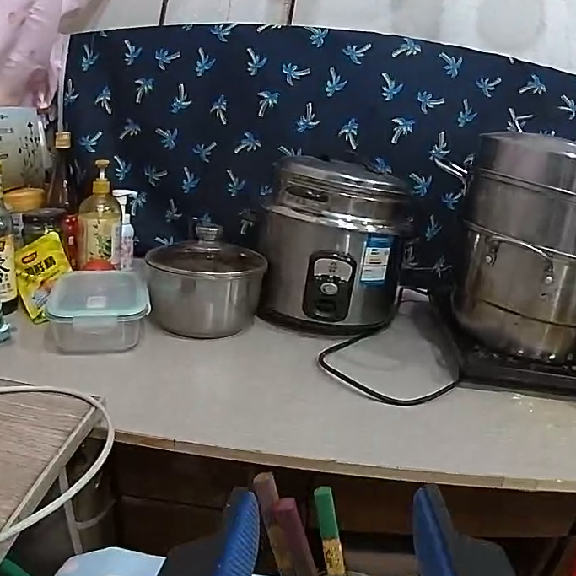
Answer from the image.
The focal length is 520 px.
Q1. Measure the steel steamer pot at (550, 213) to the rice cooker at (334, 233), straight line. In meters, please. Number only.
A1. 0.314

Q2. the rice cooker at (334, 233), width
In meters, please. Number only.
A2. 0.231

Q3. Could you estimate how far the steel steamer pot at (550, 213) is from the camera? In meters, please. Number only.
A3. 0.647

